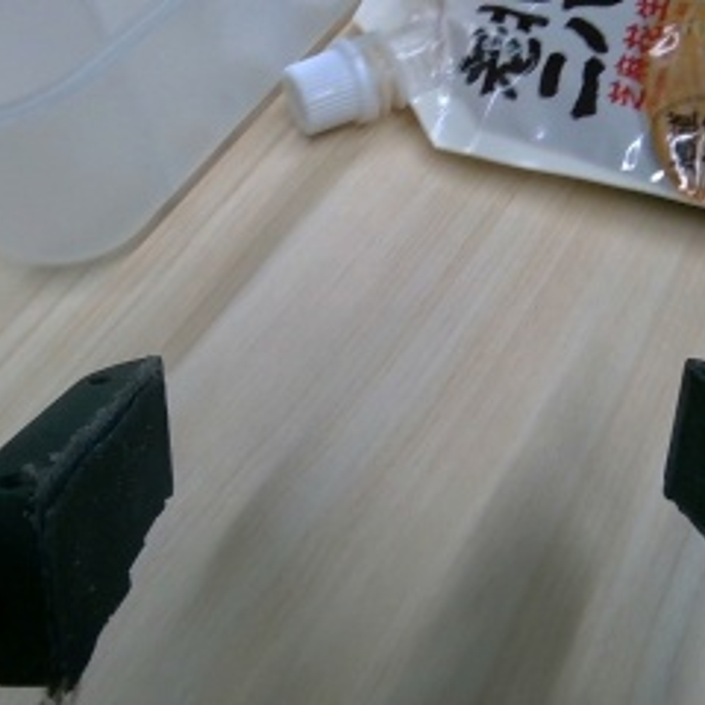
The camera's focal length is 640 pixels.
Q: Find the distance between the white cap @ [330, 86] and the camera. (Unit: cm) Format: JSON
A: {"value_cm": 15.5}
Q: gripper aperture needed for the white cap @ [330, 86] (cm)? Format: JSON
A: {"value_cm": 2.2}
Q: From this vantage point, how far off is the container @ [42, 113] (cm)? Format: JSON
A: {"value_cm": 12.7}
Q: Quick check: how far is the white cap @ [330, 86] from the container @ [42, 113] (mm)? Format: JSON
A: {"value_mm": 65}
